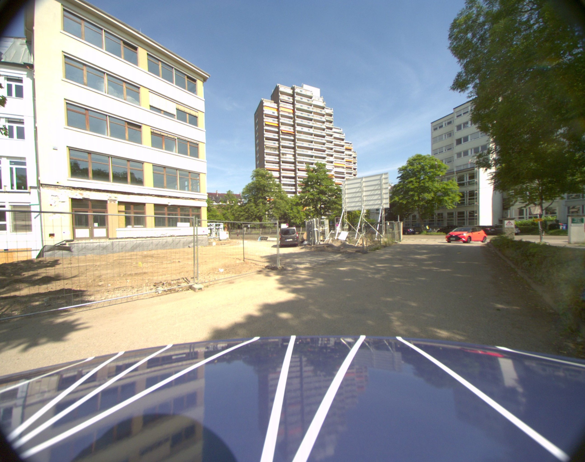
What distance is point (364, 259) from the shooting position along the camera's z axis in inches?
448

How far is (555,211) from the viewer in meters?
33.1

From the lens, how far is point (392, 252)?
13501 mm

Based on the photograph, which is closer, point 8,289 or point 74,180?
point 8,289

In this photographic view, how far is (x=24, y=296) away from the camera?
5.84 metres

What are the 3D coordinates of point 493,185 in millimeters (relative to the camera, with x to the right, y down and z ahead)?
(8510, -2024, 8768)

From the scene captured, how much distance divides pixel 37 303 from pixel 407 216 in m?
48.0

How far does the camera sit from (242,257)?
13540 millimetres

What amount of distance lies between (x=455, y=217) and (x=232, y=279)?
47207 millimetres

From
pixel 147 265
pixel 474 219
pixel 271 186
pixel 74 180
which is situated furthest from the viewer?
pixel 474 219

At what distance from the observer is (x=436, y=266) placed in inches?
337

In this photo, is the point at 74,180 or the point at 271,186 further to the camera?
the point at 271,186

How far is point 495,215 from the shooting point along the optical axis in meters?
38.5

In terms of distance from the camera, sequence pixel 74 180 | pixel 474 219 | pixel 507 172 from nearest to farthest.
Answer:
pixel 507 172 < pixel 74 180 < pixel 474 219

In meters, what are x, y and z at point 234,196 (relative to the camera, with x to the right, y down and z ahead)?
(-13.30, -8.11, 45.86)

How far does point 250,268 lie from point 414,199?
4015 cm

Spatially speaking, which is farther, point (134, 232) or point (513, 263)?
point (134, 232)

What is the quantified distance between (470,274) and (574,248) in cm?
1198

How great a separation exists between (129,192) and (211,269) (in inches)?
666

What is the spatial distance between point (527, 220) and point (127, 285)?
5519 cm

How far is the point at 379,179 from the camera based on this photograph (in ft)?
67.9

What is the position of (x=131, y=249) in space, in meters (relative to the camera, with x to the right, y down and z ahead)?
(-15.73, 1.53, 19.91)

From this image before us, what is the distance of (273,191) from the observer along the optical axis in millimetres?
38458
